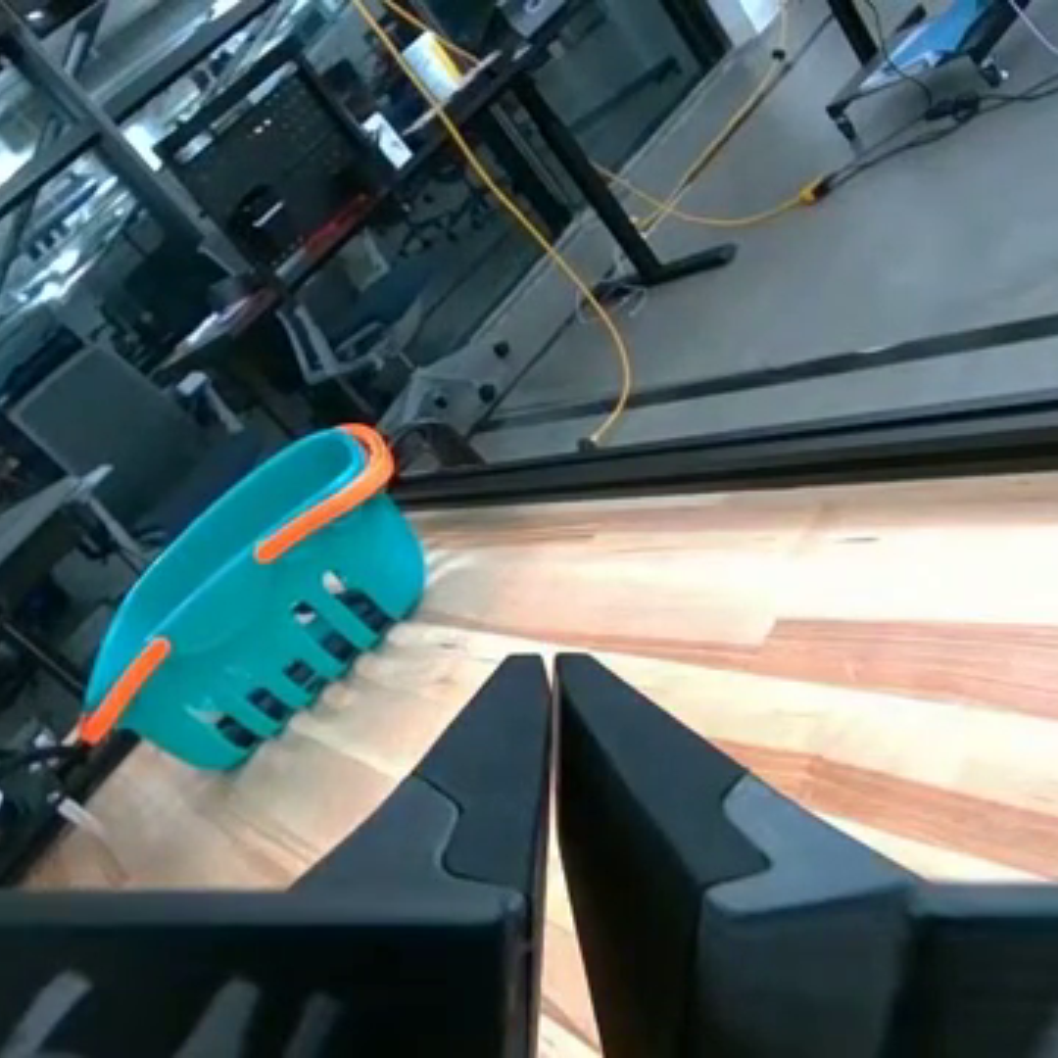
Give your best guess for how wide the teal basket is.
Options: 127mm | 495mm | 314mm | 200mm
200mm

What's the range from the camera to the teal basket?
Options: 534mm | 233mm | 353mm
534mm

